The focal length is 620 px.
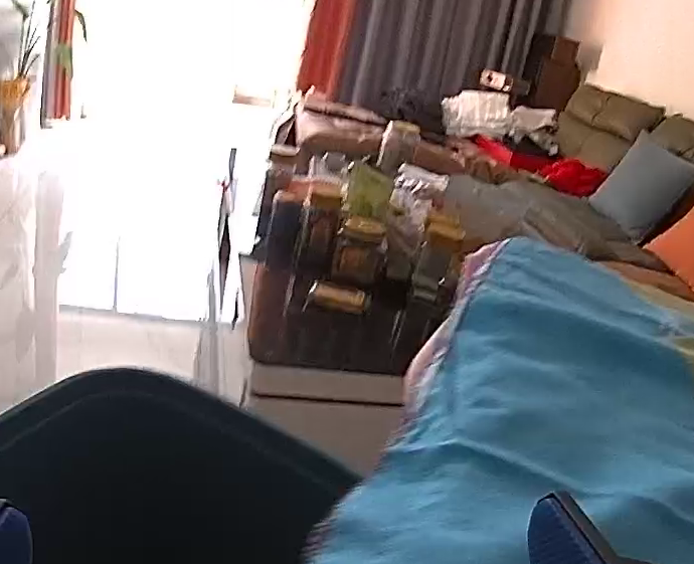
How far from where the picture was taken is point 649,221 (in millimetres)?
2225

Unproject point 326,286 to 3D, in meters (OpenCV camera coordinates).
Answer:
(-0.039, 0.007, 1.172)

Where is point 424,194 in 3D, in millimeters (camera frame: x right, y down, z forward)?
(165, -184, 1290)

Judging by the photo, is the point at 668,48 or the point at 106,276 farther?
the point at 668,48

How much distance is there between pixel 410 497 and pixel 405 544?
0.02 metres

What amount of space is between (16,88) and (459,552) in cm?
346.5

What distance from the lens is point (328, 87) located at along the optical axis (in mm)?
3904

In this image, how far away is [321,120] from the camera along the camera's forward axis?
2.76 m

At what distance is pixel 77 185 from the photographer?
267.0 centimetres

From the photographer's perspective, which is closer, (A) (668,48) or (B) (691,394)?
(B) (691,394)

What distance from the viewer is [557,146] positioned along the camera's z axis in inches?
124.66

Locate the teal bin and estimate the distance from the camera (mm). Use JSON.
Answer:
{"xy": [31, 463], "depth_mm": 283}

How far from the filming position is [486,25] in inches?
155.69

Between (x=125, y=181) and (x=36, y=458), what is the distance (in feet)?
9.08

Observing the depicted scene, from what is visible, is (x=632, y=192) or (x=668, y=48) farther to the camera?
(x=668, y=48)

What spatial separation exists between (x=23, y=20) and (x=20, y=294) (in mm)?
2132

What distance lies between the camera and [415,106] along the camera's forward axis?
3.23m

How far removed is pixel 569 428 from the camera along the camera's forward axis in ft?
0.84
